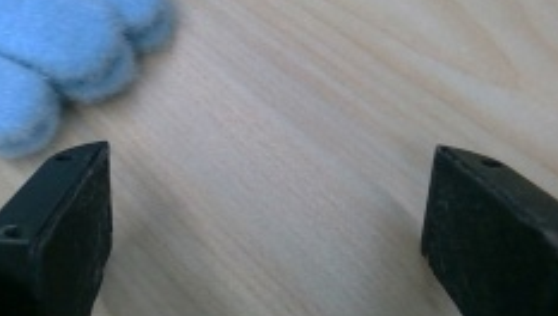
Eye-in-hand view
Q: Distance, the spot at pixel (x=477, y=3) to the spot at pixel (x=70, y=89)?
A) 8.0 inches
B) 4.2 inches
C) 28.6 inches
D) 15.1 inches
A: B)
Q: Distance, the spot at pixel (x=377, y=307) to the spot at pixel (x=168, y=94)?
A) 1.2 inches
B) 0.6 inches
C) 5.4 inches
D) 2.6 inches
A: D)
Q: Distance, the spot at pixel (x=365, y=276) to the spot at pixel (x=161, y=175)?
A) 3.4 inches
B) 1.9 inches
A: B)
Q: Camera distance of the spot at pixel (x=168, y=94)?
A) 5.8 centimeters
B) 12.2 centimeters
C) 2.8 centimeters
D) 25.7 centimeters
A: B)
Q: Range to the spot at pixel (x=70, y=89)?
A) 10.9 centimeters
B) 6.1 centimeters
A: A)
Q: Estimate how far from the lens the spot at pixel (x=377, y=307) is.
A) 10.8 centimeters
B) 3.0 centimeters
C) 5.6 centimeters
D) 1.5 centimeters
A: A)
